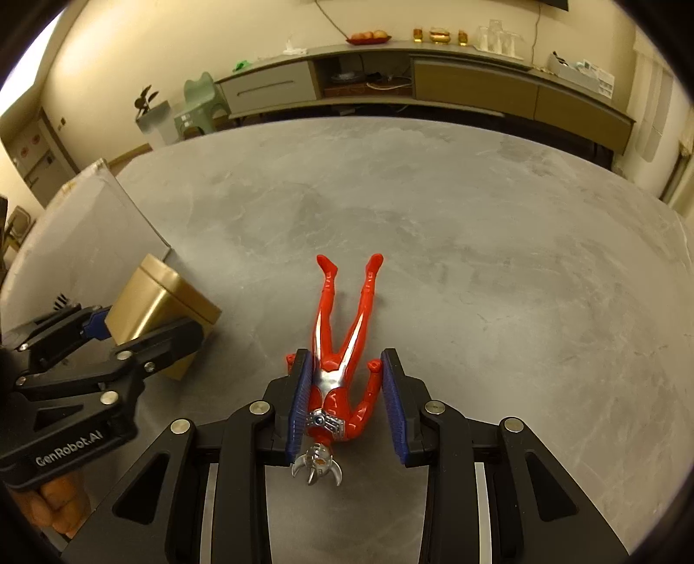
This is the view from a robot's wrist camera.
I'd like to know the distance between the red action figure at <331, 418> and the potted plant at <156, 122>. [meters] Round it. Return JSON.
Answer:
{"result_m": 2.45}
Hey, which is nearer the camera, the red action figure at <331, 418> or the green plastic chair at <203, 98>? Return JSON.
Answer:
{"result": "red action figure"}
